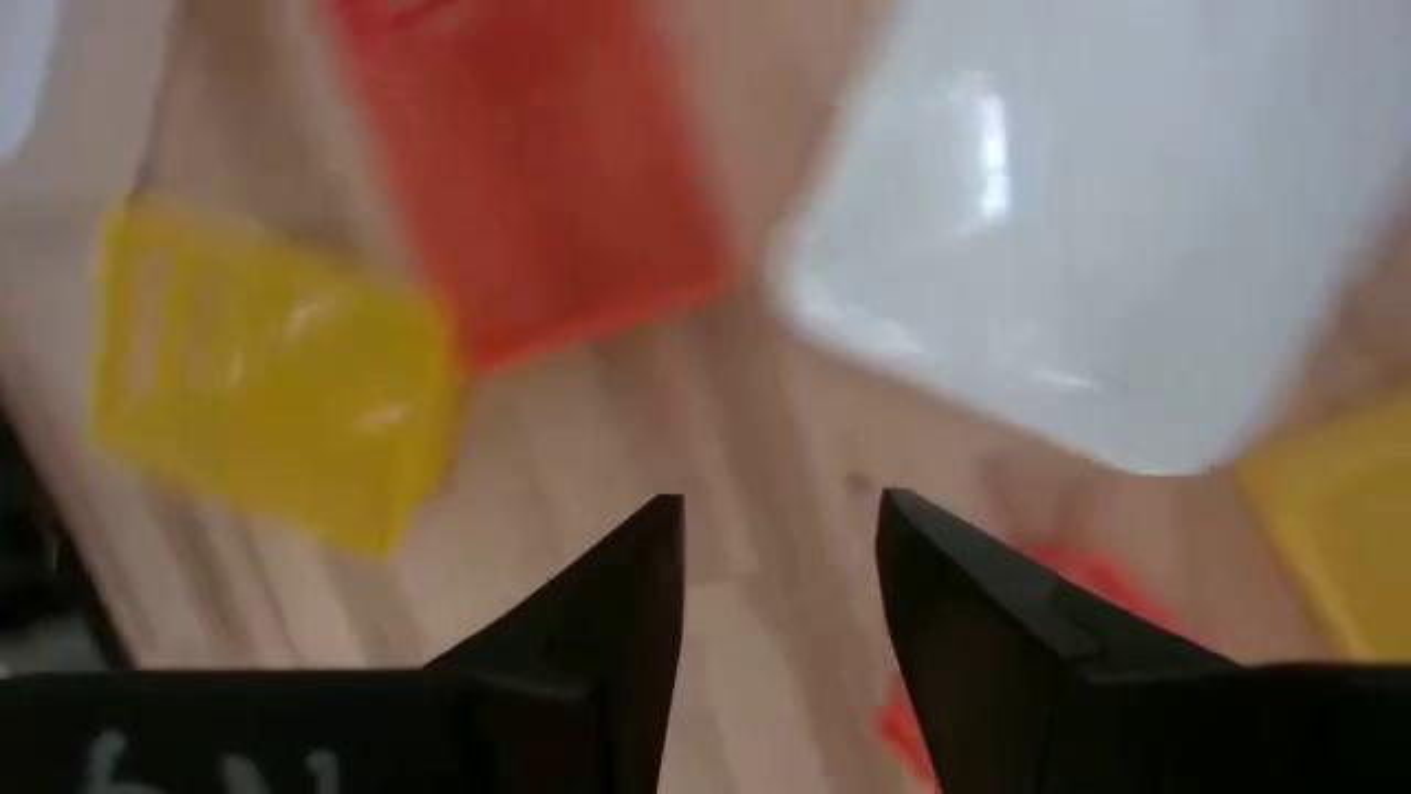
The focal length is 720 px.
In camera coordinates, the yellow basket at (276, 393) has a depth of 34.1 cm.
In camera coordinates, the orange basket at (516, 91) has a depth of 31.2 cm.
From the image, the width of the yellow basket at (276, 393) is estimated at 12.9 cm.
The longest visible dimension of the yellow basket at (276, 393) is 18.4 cm.
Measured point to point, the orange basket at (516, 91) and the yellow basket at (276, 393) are 18.4 cm apart.
